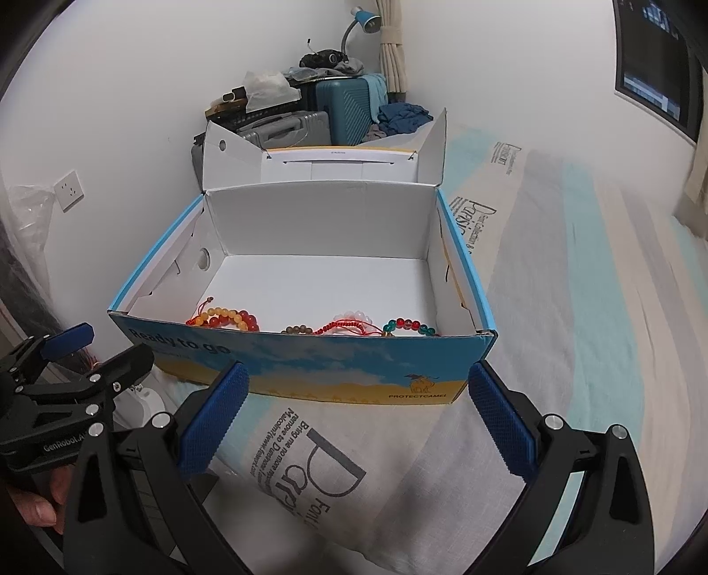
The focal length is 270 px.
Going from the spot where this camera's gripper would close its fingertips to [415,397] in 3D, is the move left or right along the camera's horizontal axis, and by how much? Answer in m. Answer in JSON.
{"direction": "right", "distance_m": 0.049}

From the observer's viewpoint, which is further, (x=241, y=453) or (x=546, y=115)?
(x=546, y=115)

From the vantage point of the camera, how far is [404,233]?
0.375 meters

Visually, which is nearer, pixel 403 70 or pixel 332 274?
pixel 332 274

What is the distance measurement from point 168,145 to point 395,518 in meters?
1.031

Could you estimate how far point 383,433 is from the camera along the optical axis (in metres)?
0.227

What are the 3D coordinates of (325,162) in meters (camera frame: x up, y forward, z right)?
(0.267, 0.535, -0.076)

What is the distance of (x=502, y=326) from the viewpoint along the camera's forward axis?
0.310 meters

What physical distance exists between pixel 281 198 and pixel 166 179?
0.667 meters

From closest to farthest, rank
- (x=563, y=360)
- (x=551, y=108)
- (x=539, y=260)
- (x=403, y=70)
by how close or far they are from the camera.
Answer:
(x=563, y=360), (x=539, y=260), (x=551, y=108), (x=403, y=70)

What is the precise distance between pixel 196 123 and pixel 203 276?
2.322ft

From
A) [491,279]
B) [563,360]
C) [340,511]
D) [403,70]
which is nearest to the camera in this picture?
[340,511]

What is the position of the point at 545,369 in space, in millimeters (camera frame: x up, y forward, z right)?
(-95, 259, 219)

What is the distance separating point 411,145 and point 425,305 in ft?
2.547

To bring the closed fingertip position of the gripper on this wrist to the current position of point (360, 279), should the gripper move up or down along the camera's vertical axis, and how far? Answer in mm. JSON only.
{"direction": "up", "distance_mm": 49}

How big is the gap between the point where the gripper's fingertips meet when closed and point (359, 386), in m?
0.099

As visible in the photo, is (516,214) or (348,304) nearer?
(348,304)

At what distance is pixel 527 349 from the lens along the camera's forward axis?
282 millimetres

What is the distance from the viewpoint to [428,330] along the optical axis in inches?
11.98

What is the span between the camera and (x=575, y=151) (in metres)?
0.775

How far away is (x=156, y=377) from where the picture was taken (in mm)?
292

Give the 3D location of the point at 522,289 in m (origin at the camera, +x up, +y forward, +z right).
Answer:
(-0.001, 0.356, 0.240)

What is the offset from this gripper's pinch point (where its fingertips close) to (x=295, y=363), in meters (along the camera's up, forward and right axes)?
(-0.020, 0.066, -0.050)

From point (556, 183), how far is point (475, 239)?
57.1 cm

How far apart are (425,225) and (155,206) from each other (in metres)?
0.845

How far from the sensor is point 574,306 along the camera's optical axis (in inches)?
12.81

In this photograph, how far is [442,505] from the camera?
0.571 feet
